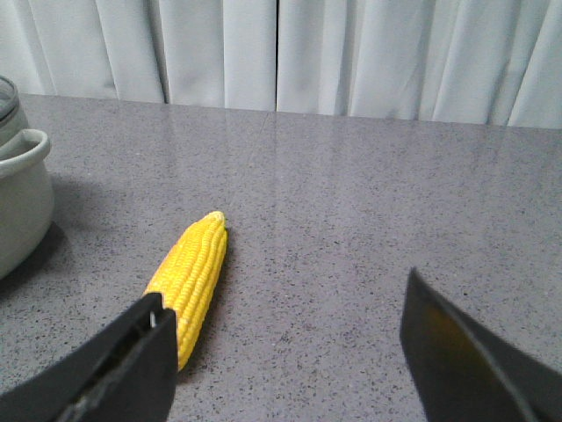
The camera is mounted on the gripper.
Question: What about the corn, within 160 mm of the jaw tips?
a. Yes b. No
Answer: b

